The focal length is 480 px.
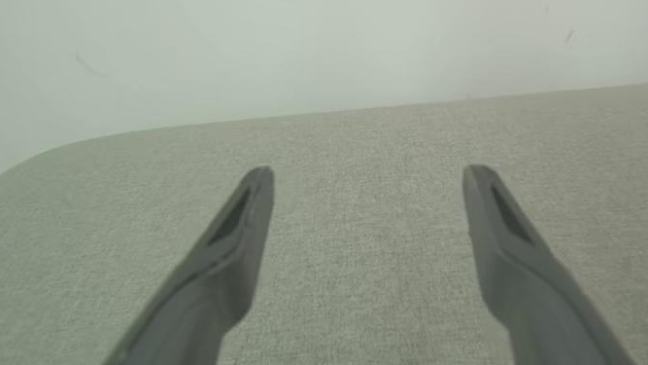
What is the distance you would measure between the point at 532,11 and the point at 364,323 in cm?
47.1

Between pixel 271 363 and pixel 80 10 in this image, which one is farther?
pixel 80 10

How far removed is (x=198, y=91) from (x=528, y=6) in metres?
0.416

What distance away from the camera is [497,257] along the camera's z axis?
0.086m

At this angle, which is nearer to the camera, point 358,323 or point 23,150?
point 358,323

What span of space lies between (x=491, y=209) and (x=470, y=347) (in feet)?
0.442

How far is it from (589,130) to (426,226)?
0.549ft

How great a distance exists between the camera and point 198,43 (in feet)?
1.873

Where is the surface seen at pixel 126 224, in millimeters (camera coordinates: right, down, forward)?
(-129, 27, 321)

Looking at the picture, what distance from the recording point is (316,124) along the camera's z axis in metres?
0.406

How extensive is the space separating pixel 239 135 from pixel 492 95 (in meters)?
0.347

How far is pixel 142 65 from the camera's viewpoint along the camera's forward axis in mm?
588

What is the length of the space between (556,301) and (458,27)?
529 millimetres

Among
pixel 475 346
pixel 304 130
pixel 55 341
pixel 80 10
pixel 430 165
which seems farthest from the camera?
pixel 80 10

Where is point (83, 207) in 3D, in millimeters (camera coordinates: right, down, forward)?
(-172, 18, 350)

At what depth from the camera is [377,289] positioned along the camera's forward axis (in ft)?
0.784

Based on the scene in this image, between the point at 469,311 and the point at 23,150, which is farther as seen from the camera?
the point at 23,150

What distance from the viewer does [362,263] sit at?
25.5cm

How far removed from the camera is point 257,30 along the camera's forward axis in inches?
22.06

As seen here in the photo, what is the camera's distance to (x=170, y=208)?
1.074 ft

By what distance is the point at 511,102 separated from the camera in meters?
0.403

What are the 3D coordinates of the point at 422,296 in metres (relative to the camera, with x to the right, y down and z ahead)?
(0.049, 0.056, 0.232)

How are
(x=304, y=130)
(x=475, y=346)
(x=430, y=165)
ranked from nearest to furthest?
(x=475, y=346) → (x=430, y=165) → (x=304, y=130)
